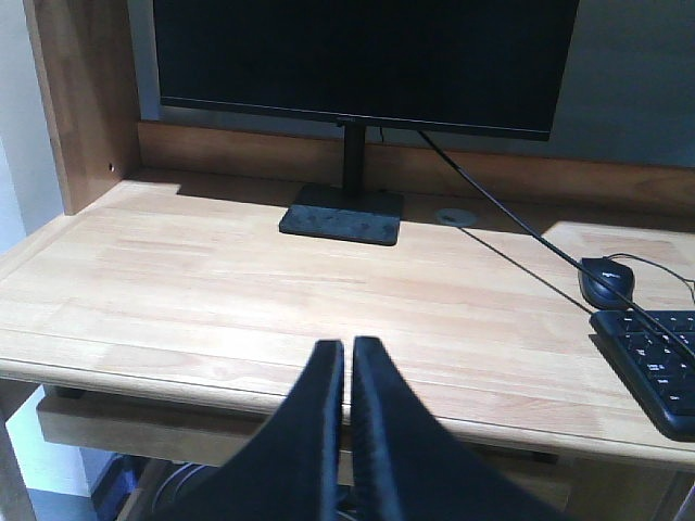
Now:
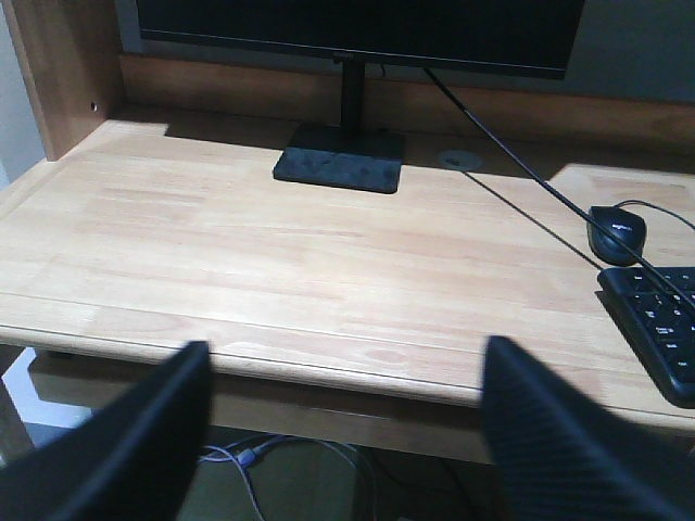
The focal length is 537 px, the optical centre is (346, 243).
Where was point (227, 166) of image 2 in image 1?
[235, 221]
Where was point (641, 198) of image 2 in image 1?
[628, 251]
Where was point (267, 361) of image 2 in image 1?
[272, 396]
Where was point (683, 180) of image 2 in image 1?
[668, 237]
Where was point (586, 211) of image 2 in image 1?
[578, 260]
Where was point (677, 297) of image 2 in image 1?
[666, 337]
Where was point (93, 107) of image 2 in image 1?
[111, 168]
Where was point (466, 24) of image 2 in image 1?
[457, 91]
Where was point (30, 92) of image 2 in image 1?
[55, 151]
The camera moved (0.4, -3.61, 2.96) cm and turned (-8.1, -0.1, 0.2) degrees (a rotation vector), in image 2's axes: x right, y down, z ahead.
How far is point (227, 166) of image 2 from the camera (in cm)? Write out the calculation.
Same point in image 1: (235, 221)
Lens distortion: small
With the camera's turn undone = (235, 221) rotated by (8.1, 0.1, -0.2) degrees = (234, 144)
Shift in y = 144 - 166 = -22 px
Pixels from centre = 144 - 243 = -99 px
Depth = (focal length · move down - pixels from centre · move ahead) / shift = (537 · (-3.61) - (-99) · 2.96) / (-22) = (-1938.57 - (-293.04)) / (-22) = -1645.53 / (-22) = 74.8 cm
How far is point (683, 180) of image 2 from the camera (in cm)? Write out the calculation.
Same point in image 1: (668, 237)
Lens distortion: small
With the camera's turn undone = (668, 237) rotated by (8.1, 0.1, -0.2) degrees = (673, 159)
Shift in y = 159 - 180 = -21 px
Pixels from centre = 159 - 243 = -84 px
Depth = (focal length · move down - pixels from centre · move ahead) / shift = (537 · (-3.61) - (-84) · 2.96) / (-21) = (-1938.57 - (-248.64)) / (-21) = -1689.93 / (-21) = 80.5 cm
